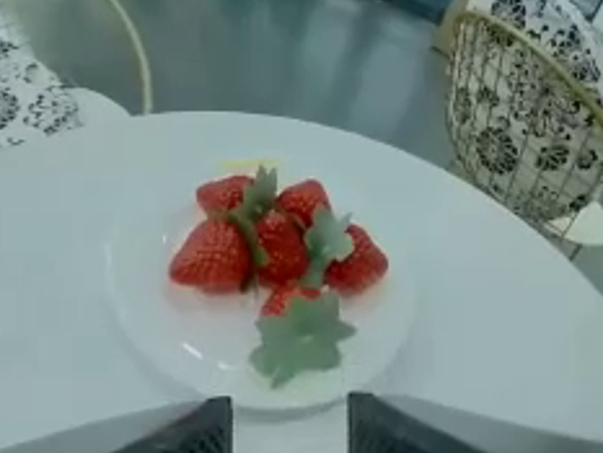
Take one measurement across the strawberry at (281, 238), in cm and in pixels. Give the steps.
True size ≈ 3.2 cm
Opposite edges: (280, 213), (284, 283)
Apparent size = √((284 − 280)² + (283 − 213)²) = 70 px
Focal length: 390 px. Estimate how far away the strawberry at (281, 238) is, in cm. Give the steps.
Distance = focal length × true size ÷ apparent size = 390 × 3.2 ÷ 70 = 17.8 cm
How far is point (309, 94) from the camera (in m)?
1.918
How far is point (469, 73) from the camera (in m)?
0.635
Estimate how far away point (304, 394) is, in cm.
15.3
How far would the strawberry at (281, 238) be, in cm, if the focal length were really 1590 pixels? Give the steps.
Distance = focal length × true size ÷ apparent size = 1590 × 3.2 ÷ 70 = 72.7 cm
